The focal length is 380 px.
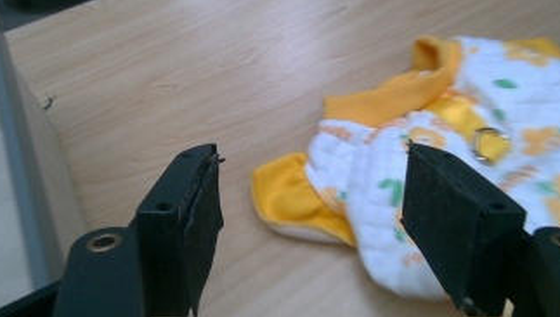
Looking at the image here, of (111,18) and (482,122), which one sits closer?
(482,122)

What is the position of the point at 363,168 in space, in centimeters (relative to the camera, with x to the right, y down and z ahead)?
(4.5, 0.6, 20.5)

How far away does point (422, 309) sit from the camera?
0.18 meters

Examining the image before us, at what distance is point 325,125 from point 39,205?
151mm

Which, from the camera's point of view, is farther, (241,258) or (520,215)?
(241,258)

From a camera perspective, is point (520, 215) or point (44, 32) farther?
point (44, 32)

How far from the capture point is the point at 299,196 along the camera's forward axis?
0.20 meters

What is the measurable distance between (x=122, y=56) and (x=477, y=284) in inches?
12.69

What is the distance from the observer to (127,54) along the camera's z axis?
32.1 cm

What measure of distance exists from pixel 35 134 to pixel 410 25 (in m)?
0.28

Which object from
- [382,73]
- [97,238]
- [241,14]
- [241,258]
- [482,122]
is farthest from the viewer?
[241,14]

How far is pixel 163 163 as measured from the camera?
242mm

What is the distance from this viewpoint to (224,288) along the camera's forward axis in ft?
0.62

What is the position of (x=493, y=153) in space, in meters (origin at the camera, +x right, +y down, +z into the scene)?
(0.120, -0.003, 0.212)

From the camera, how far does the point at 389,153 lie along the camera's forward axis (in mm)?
208

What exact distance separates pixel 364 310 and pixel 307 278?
31 millimetres

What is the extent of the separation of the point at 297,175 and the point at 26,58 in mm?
283

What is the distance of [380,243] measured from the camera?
7.08 inches

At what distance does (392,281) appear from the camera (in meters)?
0.17

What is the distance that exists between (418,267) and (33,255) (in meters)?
0.15

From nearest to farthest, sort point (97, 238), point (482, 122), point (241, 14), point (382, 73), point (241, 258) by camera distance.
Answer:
point (97, 238) → point (241, 258) → point (482, 122) → point (382, 73) → point (241, 14)

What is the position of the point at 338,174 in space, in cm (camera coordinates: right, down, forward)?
(3.2, 0.9, 20.9)

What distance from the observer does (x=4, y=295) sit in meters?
0.19
